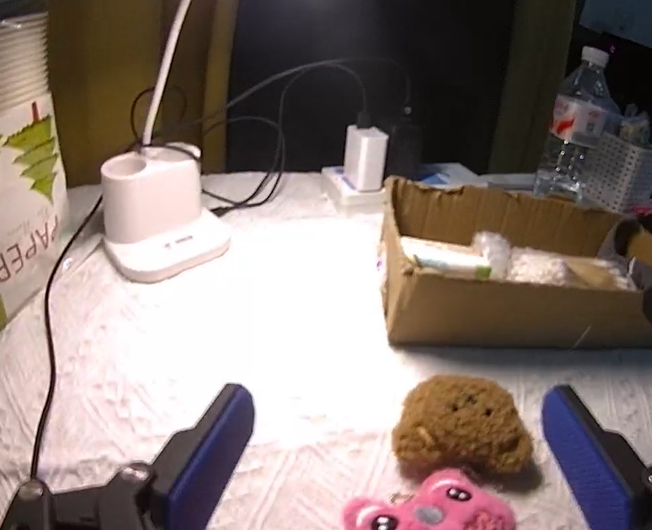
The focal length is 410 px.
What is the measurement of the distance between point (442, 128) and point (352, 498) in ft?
3.316

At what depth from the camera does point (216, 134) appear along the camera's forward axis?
0.547m

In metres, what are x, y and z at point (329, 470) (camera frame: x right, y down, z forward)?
(-0.001, 0.102, 0.188)

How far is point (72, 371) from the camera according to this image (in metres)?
0.218

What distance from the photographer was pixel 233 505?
16.6cm

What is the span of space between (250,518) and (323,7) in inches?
33.02

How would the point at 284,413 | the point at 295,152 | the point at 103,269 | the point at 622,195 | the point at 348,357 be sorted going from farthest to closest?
the point at 295,152 → the point at 622,195 → the point at 103,269 → the point at 348,357 → the point at 284,413

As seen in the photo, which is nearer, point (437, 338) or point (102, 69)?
point (437, 338)

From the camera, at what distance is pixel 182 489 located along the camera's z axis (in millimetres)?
73

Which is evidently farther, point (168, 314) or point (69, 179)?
point (69, 179)

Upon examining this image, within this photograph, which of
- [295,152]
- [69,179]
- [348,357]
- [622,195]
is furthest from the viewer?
[295,152]

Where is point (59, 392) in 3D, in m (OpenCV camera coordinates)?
(-0.165, 0.073, 0.202)

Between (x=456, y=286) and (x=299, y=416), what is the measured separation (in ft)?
0.378

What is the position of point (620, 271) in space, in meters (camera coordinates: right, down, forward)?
(0.209, 0.003, 0.238)

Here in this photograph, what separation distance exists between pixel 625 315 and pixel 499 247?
0.113 metres

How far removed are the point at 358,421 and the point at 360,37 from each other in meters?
0.816

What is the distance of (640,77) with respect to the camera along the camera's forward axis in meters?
1.303

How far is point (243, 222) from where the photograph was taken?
0.383 metres

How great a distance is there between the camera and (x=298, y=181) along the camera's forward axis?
18.38 inches

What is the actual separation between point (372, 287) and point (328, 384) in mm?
103

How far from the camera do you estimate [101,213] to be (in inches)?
14.22

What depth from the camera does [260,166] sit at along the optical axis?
0.848m

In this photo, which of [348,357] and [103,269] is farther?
[103,269]
